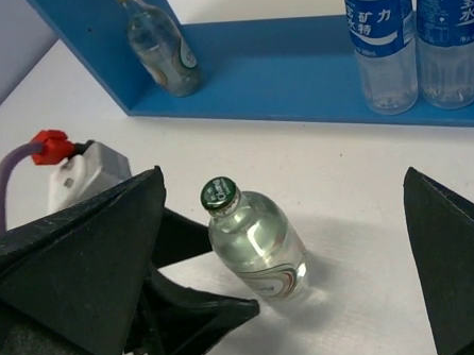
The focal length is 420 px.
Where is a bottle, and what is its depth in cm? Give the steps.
Position in the image: (259, 243)
Edge pixels: (228, 269), (284, 213)
Apparent size = sqrt((284 - 228)**2 + (269 - 213)**2) = 79 px
Physical size ~ 6.0 cm
Depth = focal length * physical size / apparent size = 420 * 6.0 / 79 = 31.9 cm
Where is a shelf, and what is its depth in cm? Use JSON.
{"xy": [277, 73], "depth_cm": 59.2}
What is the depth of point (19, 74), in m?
0.790
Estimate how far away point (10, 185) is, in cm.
61.1
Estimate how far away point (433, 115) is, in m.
0.478
